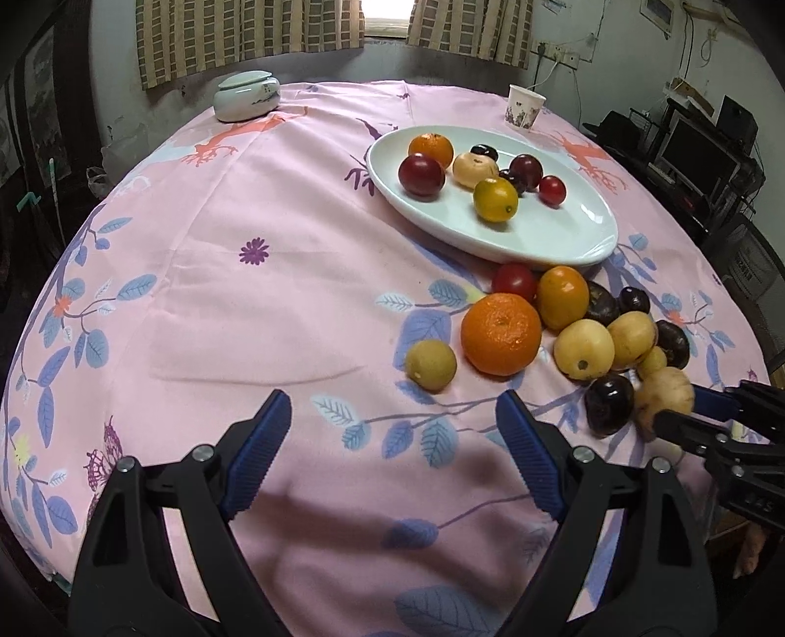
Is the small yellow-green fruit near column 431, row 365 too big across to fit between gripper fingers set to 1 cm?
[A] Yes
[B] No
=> [A] Yes
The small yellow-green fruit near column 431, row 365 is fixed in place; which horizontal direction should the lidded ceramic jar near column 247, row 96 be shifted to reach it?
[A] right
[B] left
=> [A] right
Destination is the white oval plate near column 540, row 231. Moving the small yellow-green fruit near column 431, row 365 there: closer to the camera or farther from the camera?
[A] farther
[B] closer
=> [A] farther
